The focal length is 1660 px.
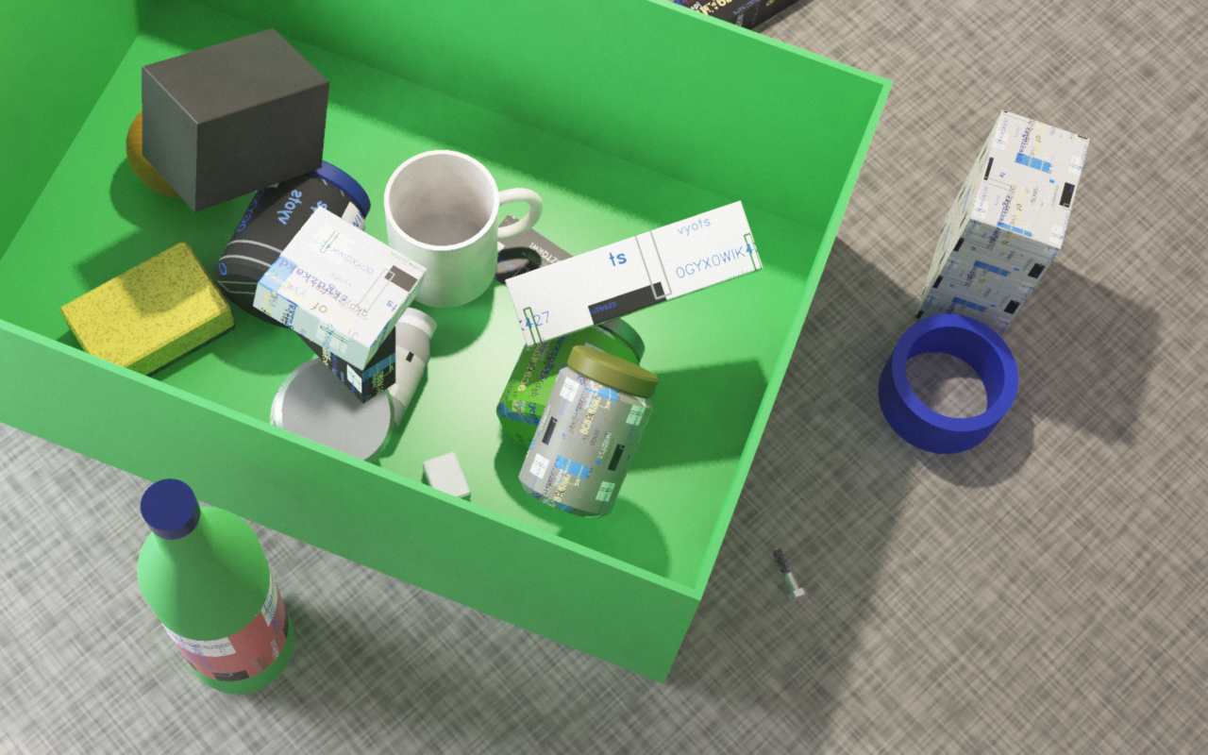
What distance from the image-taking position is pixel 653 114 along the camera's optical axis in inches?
50.75

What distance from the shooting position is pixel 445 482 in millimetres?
1226

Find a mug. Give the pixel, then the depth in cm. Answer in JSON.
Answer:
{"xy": [447, 216], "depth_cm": 132.7}

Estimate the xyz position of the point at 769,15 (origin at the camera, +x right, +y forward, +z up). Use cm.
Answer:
(14.2, 142.7, 31.1)

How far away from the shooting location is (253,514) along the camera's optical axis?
3.955 ft

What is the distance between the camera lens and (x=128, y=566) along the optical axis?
1204 millimetres

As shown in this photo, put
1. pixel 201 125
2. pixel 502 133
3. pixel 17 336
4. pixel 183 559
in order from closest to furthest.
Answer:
pixel 183 559 → pixel 17 336 → pixel 201 125 → pixel 502 133

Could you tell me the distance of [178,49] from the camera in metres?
1.38

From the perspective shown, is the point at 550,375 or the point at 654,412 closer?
the point at 550,375

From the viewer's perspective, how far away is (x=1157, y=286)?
1.35 m

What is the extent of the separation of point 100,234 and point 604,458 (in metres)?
0.47

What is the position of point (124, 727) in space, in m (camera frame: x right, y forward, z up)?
(-0.335, 1.159, -0.244)

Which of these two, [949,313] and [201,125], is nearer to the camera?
[201,125]

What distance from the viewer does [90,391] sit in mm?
1083

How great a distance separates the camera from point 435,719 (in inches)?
46.28

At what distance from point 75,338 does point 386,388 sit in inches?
10.32

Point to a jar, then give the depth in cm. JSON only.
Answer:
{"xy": [589, 433], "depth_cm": 111.2}

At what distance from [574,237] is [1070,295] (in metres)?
0.41

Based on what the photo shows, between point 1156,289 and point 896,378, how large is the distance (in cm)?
26.2
